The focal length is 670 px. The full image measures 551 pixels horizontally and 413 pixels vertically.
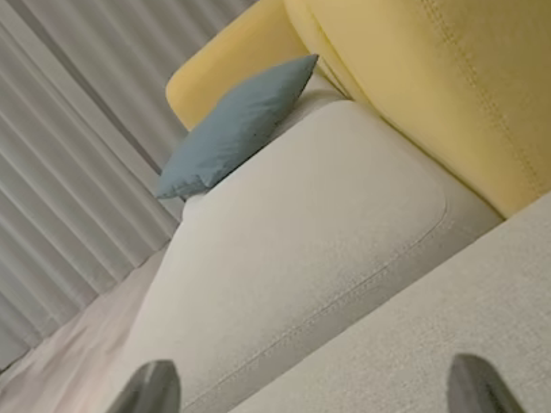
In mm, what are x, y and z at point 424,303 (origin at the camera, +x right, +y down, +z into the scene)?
(97, 63, 429)

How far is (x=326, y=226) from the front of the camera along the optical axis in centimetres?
78.7

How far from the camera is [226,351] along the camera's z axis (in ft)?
2.303

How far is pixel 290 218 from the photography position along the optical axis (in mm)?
910

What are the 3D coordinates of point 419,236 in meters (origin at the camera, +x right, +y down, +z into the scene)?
(0.143, 0.030, 0.665)

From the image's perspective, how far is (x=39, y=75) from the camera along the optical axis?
150.34 inches

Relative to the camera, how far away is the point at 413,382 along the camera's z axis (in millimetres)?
345

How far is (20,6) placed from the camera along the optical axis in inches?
147.99

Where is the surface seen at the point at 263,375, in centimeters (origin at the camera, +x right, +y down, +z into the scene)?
(-1.3, 17.3, 66.7)

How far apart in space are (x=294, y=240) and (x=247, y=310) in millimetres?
125

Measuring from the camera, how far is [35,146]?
3903mm

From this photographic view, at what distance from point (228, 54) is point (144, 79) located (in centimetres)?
106.1

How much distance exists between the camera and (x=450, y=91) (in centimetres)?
60.2

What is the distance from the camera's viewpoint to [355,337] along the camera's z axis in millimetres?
466

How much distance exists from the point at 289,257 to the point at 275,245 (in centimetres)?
8.2

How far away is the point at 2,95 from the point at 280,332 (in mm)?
3577

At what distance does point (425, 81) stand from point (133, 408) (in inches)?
23.26

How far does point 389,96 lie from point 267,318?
18.68 inches
